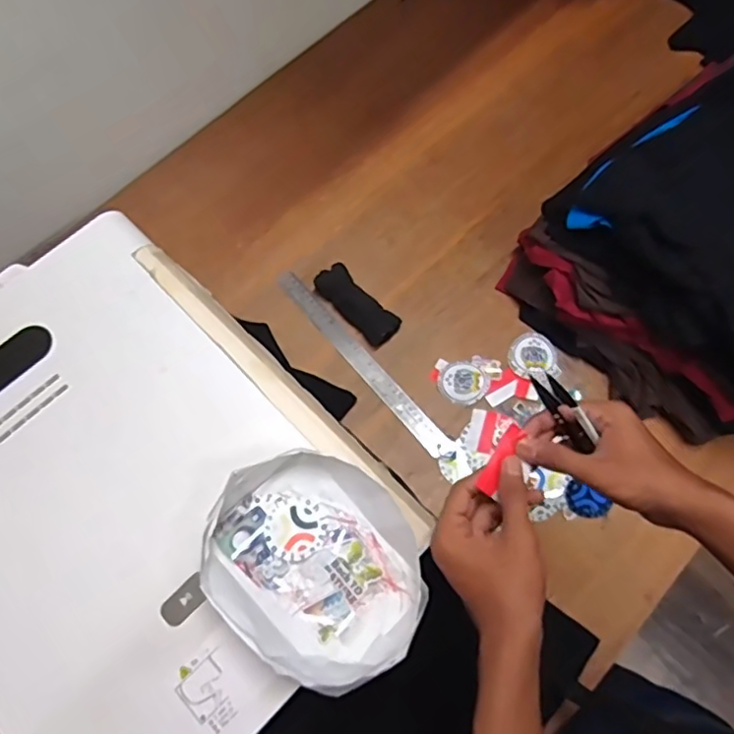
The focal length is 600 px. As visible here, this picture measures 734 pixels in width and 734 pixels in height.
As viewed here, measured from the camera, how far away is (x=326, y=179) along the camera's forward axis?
91.6 cm

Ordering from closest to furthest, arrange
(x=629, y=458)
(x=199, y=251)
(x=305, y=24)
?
(x=629, y=458), (x=199, y=251), (x=305, y=24)

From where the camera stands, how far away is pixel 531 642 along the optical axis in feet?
1.379

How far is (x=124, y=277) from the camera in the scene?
64.5 cm

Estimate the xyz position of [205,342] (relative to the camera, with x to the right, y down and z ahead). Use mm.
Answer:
(-166, -25, 619)

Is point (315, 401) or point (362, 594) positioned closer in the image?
point (362, 594)

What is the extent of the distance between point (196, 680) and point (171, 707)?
0.027 meters

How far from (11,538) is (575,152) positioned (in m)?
0.870

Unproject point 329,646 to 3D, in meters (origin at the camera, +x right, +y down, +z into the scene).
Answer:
(-0.032, 0.238, 0.514)

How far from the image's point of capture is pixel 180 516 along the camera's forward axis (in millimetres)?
561

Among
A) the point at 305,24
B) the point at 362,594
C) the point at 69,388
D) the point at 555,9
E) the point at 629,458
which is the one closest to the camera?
the point at 629,458

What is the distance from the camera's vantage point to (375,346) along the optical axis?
0.799 metres

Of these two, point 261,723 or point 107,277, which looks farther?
point 107,277

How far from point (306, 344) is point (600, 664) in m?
0.506

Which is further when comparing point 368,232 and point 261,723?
point 368,232

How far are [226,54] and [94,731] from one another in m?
1.011

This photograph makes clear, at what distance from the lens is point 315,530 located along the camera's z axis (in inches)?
21.44

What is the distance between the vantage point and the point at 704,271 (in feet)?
2.019

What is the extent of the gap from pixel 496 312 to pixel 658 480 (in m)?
0.393

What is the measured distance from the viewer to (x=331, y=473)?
565 mm

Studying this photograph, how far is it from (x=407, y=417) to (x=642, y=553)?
312mm

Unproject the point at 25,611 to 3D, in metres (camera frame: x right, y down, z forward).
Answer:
(-0.297, 0.212, 0.525)

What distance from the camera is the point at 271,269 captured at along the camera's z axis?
33.07 inches
